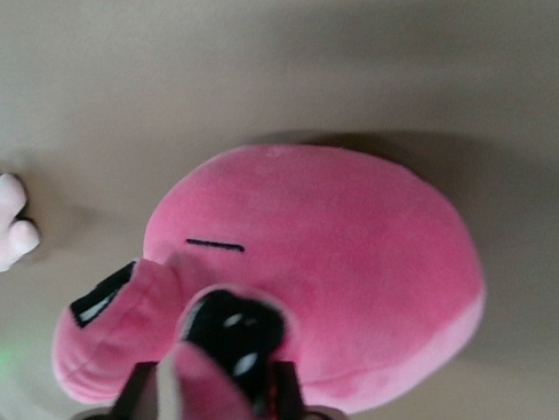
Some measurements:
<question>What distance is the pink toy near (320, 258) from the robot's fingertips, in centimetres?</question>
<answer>6.5 centimetres</answer>
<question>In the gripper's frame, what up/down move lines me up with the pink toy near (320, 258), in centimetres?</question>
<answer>up 4.2 centimetres</answer>
